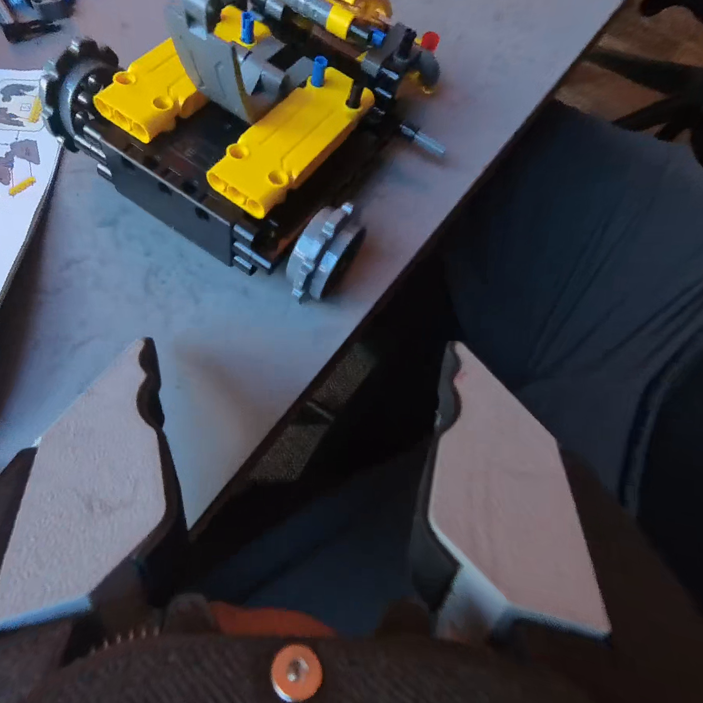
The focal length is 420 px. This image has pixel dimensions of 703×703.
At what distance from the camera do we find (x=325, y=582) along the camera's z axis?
0.220m

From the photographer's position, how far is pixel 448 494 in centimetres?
7.8

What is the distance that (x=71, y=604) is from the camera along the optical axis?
54mm

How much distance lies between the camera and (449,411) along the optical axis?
0.336ft

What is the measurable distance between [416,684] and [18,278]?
0.188m

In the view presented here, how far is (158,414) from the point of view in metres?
0.100

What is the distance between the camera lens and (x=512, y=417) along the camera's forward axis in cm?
9.9

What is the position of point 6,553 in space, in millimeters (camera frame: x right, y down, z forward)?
(-54, 32, 58)

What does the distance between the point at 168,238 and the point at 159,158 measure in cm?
3.6

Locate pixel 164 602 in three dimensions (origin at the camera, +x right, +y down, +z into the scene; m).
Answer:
(-0.033, 0.044, 0.068)

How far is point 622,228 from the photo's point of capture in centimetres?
34.6

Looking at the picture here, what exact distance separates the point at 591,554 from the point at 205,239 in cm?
14.8

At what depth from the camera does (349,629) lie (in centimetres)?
20.8

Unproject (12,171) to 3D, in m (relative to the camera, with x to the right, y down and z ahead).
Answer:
(-0.146, -0.076, 0.170)

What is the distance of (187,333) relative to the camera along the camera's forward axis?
0.519ft
